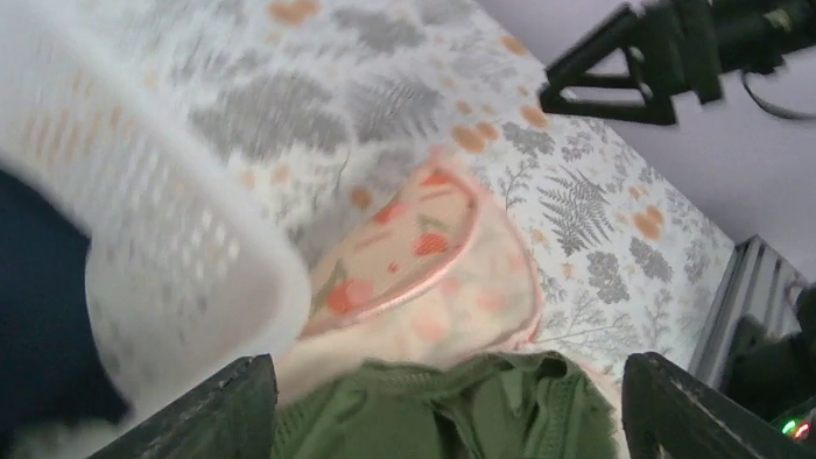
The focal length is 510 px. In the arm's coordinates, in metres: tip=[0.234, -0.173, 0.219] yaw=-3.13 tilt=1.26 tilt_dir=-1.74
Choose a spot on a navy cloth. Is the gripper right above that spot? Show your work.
Navy cloth: at (22, 369)
Where the gripper would land: below the image
Error right in the image ~ -0.103 m
Error up in the image ~ 0.050 m
Image right, in the arm's axes = (cos(yaw), sin(yaw)) = (cos(-3.13), sin(-3.13)) = (-1.000, -0.012)
Image up, in the arm's axes = (-sin(yaw), cos(yaw)) = (0.012, -1.000)
Move = error right * image right + error up * image up = -0.103 * (-1.000, -0.012) + 0.050 * (0.012, -1.000) = (0.104, -0.049) m
Target = tip + move = (0.234, -0.173) + (0.104, -0.049) = (0.338, -0.222) m
Length of the move = sqrt(0.104**2 + (-0.049)**2) = 0.115 m
Lined up (within 0.02 m)? 0.115 >= 0.02, so no
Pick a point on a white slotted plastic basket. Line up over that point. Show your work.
White slotted plastic basket: at (197, 277)
Where the gripper would land: below the image
Error right in the image ~ -0.054 m
Error up in the image ~ 0.104 m
Image right, in the arm's axes = (cos(yaw), sin(yaw)) = (cos(-3.13), sin(-3.13)) = (-1.000, -0.012)
Image up, in the arm's axes = (-sin(yaw), cos(yaw)) = (0.012, -1.000)
Move = error right * image right + error up * image up = -0.054 * (-1.000, -0.012) + 0.104 * (0.012, -1.000) = (0.055, -0.103) m
Target = tip + move = (0.234, -0.173) + (0.055, -0.103) = (0.289, -0.276) m
Length of the move = sqrt(0.055**2 + (-0.103)**2) = 0.117 m
Lined up already (within 0.02 m)? 0.117 >= 0.02, so no
